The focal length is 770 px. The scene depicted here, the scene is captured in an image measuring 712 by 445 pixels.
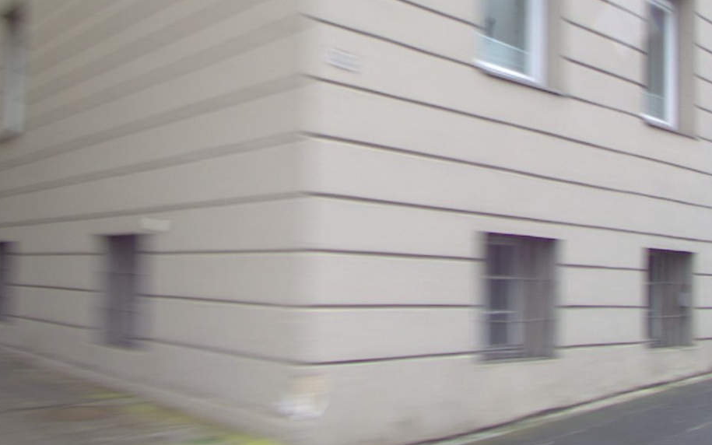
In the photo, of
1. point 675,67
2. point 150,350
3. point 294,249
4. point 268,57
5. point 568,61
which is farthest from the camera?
point 675,67

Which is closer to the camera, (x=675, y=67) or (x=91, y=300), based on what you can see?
(x=91, y=300)

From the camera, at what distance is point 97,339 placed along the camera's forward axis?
22.3 feet

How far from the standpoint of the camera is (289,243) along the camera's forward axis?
4755mm

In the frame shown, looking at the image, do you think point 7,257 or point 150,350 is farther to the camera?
point 7,257

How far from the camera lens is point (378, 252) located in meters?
5.04

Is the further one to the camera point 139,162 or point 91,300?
point 91,300

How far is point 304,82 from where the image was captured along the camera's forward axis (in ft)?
15.6

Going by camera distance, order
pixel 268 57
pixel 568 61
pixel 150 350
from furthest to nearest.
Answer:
pixel 568 61 → pixel 150 350 → pixel 268 57

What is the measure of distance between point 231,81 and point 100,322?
276 cm

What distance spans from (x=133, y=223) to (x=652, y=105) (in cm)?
537

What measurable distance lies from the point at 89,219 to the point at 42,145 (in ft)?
5.12

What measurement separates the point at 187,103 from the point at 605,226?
12.3 ft

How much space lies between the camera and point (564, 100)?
259 inches

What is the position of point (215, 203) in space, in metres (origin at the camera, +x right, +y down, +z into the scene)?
(-1.00, -0.13, 5.41)

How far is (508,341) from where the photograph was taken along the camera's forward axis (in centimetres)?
681

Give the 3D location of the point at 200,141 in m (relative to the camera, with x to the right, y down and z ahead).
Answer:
(-1.14, -0.57, 5.60)

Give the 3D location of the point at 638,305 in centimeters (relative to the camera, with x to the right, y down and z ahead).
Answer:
(257, 73, 723)

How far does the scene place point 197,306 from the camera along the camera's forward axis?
5504 mm

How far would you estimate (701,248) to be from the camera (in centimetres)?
818

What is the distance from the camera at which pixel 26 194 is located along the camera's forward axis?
8306mm

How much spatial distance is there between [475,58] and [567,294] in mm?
2052

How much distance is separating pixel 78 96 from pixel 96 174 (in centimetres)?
92
